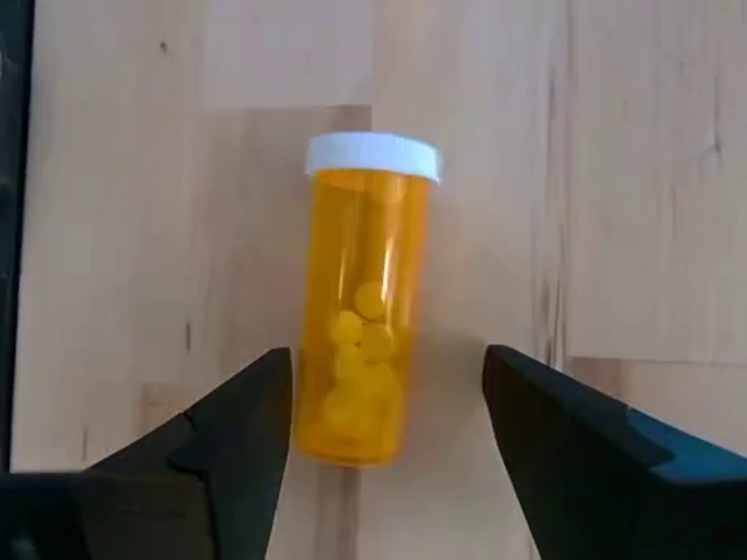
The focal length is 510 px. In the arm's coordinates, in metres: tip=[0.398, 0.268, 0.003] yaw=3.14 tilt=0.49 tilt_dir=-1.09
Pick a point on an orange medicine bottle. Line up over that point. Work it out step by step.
Orange medicine bottle: at (361, 296)
Going straight down, the gripper lands at: (398, 365)
Gap right in the image ≈ -0.006 m
Gap up in the image ≈ 0.015 m
Image right, in the arm's axes = (cos(yaw), sin(yaw)) = (cos(3.14), sin(3.14)) = (-1.000, 0.002)
Image up, in the arm's axes = (-sin(yaw), cos(yaw)) = (-0.002, -1.000)
Move = gap right · image right + gap up · image up = -0.006 · (-1.000, 0.002) + 0.015 · (-0.002, -1.000) = (0.006, -0.015) m
Target = tip + move = (0.398, 0.268) + (0.006, -0.015) = (0.404, 0.253) m
Distance to move = √(0.006² + (-0.015)²) = 0.016 m
Lined up before the move (within 0.02 m)? 0.016 < 0.02, so yes
